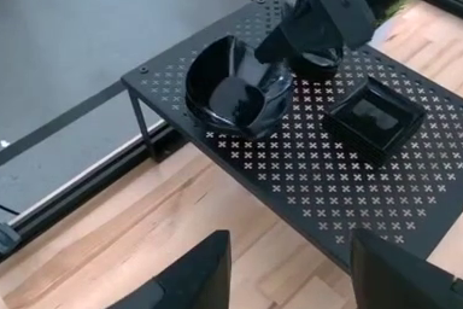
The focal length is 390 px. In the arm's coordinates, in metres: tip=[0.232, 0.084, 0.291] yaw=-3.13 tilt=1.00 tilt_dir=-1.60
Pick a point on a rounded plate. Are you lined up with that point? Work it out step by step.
Rounded plate: pixel (234, 85)
Spot straight below the gripper: below the picture
Error right in the picture: about -0.024 m
Error up in the picture: about 0.237 m
Picture right, in the arm's axes = (cos(yaw), sin(yaw)) = (cos(-3.13), sin(-3.13)) = (-1.000, -0.012)
Picture up, in the arm's axes = (-sin(yaw), cos(yaw)) = (0.012, -1.000)
Move = error right * picture right + error up * picture up = -0.024 * (-1.000, -0.012) + 0.237 * (0.012, -1.000) = (0.027, -0.237) m
Goal = tip + move = (0.232, 0.084) + (0.027, -0.237) = (0.259, -0.153) m
Distance to move = sqrt(0.027^2 + (-0.237)^2) = 0.239 m
Lined up (within 0.02 m)? 0.239 >= 0.02, so no
